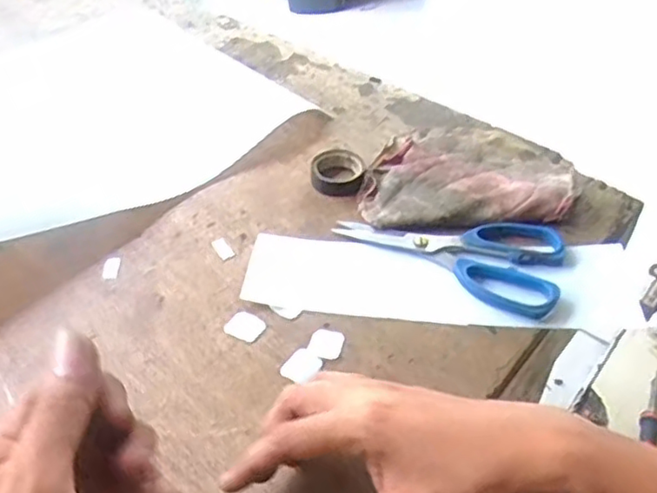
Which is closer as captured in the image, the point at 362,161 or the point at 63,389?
the point at 63,389

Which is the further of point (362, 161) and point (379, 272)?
point (362, 161)

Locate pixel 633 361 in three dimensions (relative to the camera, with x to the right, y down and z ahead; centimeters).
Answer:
(48.7, 18.4, 102.8)

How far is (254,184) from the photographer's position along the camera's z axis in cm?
57.6

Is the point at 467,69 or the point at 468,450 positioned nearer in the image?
the point at 468,450

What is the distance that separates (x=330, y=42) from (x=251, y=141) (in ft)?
5.72

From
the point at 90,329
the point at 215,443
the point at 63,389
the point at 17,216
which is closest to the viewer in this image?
the point at 63,389

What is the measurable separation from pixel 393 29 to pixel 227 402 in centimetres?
190.4

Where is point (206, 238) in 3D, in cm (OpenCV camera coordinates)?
(-9.9, -0.7, 52.4)

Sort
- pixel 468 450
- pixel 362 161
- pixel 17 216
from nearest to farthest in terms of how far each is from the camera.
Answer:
pixel 468 450 < pixel 17 216 < pixel 362 161

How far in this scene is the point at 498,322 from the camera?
0.46m

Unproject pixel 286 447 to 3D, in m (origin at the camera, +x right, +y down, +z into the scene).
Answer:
(-0.022, 0.103, 0.331)

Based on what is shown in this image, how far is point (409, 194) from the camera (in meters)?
0.55

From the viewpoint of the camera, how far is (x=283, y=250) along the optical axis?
51.0 cm

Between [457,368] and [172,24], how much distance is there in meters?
0.58

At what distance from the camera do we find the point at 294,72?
28.24 inches

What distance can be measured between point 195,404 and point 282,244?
0.15 meters

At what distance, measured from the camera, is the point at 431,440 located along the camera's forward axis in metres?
0.31

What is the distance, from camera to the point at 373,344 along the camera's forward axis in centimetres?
45.0

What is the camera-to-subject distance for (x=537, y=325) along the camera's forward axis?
457 mm

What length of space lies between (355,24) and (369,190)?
178.7 centimetres

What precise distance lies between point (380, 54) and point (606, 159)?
80.6 centimetres

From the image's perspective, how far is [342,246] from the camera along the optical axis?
51.8 centimetres
